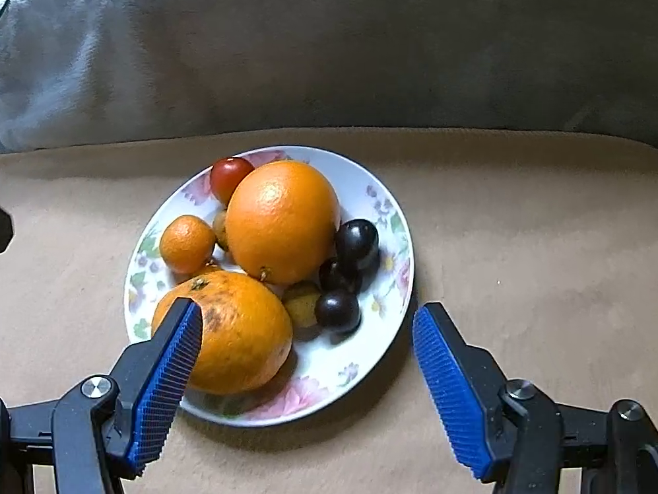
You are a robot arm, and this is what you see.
Check which of the tomato and the plate seen at (325,366) is farther from the camera. tomato
Jaw opening for the dark fruit seen at (336,310) in cm? Digits only. 2.5
